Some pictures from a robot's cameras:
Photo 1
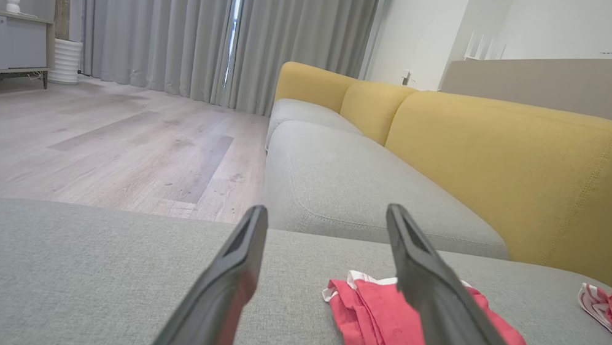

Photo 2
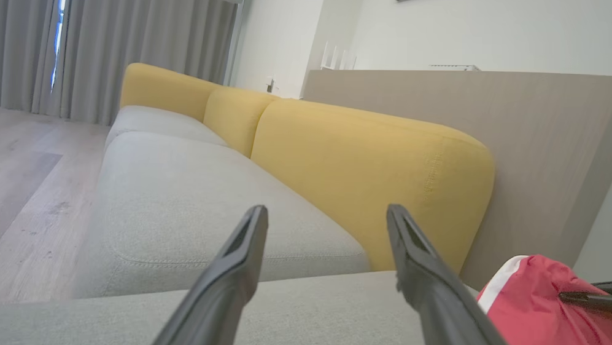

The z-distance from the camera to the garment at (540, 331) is 0.29 m.
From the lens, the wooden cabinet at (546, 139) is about 0.72 m away.
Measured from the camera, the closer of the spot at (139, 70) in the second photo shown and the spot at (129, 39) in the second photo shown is the spot at (139, 70) in the second photo shown.
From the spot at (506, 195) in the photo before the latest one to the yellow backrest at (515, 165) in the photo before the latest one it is 0.08 m.
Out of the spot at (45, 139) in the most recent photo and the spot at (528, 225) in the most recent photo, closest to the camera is the spot at (528, 225) in the most recent photo.
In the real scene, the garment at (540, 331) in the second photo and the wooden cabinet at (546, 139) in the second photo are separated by 0.62 m, point to point.
